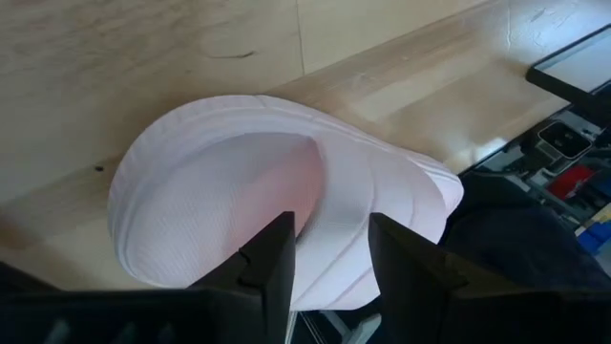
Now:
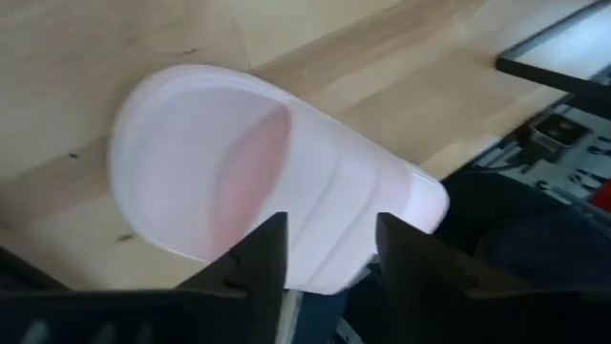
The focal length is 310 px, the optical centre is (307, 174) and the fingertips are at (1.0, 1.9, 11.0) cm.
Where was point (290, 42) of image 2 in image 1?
[351, 46]
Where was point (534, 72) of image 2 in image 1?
[553, 83]
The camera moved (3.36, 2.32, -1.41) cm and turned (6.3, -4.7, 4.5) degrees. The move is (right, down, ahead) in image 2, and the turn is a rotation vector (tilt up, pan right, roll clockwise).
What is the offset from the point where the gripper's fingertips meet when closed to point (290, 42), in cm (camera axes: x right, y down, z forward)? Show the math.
Same point in image 1: (351, 46)
Lens distortion: small
With the camera's turn undone = (351, 46) rotated by (-6.3, 4.7, -4.5) degrees = (366, 79)
Parallax in x = 366 - 290 = 76 px
Pixels from centre = 366 - 307 = 59 px
Depth = (focal length * move right - pixels from centre * move ahead) / parallax = (310 * 3.36 - 59 * (-1.41)) / 76 = (1041.6 - (-83.19)) / 76 = 1124.79 / 76 = 14.8 cm
Right of the camera = (x - centre x) * depth / focal length = (290 - 307) * 14.8 / 310 = -0.8 cm
Down from the camera = (y - centre y) * depth / focal length = (42 - 174) * 14.8 / 310 = -6.3 cm
Offset = (right, down, depth) - fingertips = (-0.8, -6.3, 14.8) - (1.0, 1.9, 11.0) = (-1.8, -8.2, 3.8) cm
Between the fingers? no
